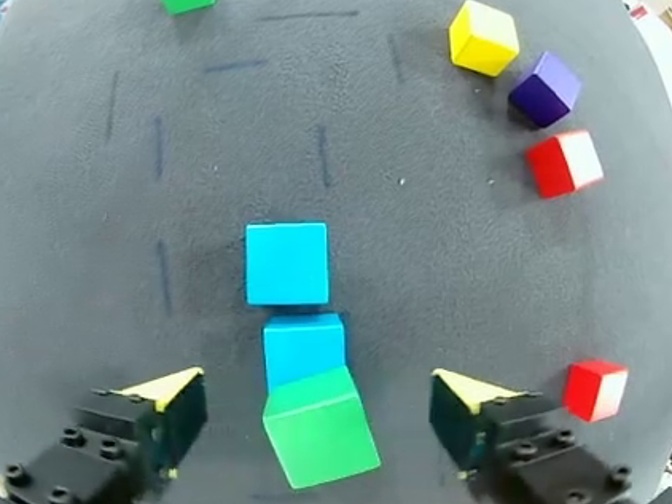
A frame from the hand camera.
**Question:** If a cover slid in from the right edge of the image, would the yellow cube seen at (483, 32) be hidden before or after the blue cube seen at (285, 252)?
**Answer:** before

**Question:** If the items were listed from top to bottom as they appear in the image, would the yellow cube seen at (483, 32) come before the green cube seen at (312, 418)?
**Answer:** yes

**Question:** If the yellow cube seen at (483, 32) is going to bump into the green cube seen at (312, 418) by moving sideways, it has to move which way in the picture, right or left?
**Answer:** left

